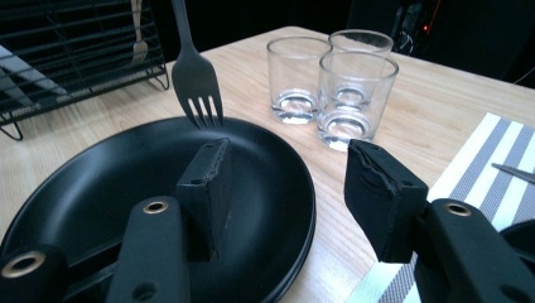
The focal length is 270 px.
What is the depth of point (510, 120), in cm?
32.9
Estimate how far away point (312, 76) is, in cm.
29.4
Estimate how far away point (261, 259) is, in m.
0.176
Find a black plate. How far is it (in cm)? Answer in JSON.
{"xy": [95, 190], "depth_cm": 22.6}
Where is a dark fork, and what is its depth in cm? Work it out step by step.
Pixel: (196, 81)
Edges: (171, 69), (207, 60)
Size in the image = √((207 − 171)² + (69 − 60)²) = 37 px
True size ≈ 2.0 cm
Depth = focal length × true size ÷ size in the image = 270 × 2.0 ÷ 37 = 14.6 cm
